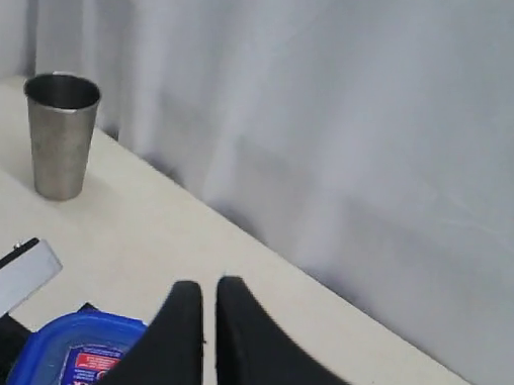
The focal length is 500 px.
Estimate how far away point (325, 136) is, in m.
0.60
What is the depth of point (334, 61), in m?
0.55
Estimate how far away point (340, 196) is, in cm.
61.5
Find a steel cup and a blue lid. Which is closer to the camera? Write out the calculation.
Steel cup: at (61, 132), depth ≈ 62.6 cm
Blue lid: at (74, 365), depth ≈ 29.7 cm
Compare the depths: 29.7 < 62.6
Closer to the camera: blue lid
